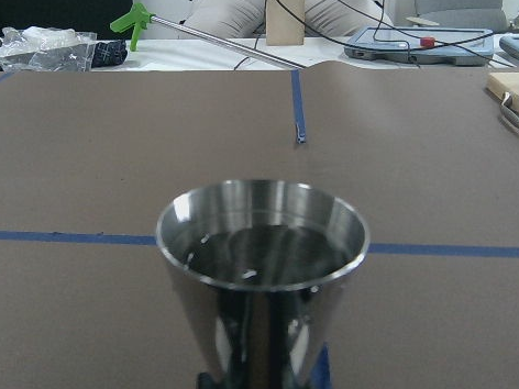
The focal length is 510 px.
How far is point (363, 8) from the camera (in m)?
1.415
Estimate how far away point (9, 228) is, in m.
0.350
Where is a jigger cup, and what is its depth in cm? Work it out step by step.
Position in the image: (255, 323)
Edges: (174, 285), (343, 285)
Size in the image = 343 - 174 = 169 px
Actual size: about 5.7 cm
Depth = focal length * actual size / size in the image = 510 * 5.7 / 169 = 17.2 cm
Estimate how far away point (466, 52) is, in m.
1.025
